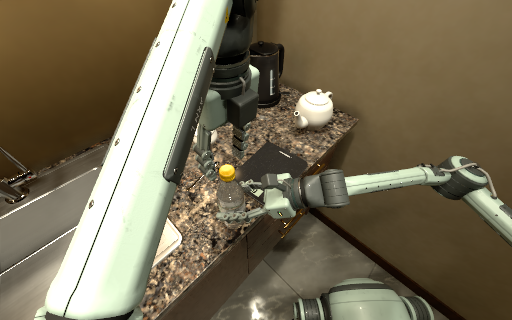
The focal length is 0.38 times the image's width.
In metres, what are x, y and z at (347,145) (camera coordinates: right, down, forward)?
(0.447, -0.071, 1.012)

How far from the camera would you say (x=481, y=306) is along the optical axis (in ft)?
3.205

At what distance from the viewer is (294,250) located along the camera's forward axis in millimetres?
1390

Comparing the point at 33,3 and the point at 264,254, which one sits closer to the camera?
the point at 33,3

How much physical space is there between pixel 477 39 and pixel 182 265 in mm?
945

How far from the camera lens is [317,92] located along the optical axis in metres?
0.728

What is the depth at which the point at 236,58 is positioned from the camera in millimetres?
197

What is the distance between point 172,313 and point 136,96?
27.47 inches

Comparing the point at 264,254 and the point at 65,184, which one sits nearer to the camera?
the point at 65,184

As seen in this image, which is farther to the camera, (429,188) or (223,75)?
(429,188)

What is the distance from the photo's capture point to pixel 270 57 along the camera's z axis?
0.774m

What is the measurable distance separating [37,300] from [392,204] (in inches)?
53.78

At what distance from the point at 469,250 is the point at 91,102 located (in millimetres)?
1553

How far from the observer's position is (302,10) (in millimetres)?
813

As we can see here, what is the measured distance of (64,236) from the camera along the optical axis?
2.295ft

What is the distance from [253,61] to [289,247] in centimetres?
117.1

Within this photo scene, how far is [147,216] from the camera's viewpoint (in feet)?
0.332

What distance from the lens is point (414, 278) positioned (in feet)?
3.896

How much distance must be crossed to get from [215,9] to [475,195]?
2.043 feet

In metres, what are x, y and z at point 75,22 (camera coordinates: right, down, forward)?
(-0.482, -0.367, 0.552)

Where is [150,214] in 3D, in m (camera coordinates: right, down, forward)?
(-0.052, 0.027, 0.102)

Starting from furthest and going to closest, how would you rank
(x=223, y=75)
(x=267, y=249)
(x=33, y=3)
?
(x=267, y=249) → (x=33, y=3) → (x=223, y=75)

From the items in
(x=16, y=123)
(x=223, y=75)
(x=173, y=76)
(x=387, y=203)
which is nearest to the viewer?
(x=173, y=76)
